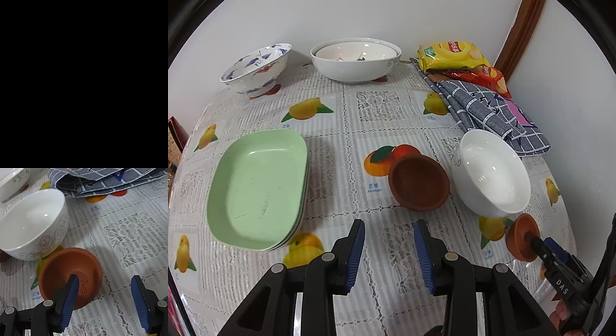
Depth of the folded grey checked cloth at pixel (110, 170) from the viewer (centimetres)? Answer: 24.4 centimeters.
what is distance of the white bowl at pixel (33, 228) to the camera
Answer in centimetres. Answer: 22.8 centimeters.
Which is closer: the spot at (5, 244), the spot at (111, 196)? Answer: The spot at (5, 244).
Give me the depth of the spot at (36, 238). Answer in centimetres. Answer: 14.2 centimeters.
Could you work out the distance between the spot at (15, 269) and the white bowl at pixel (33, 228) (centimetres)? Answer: 7.8 centimeters.
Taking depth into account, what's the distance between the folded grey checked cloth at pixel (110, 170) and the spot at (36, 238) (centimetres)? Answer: 21.8 centimeters.
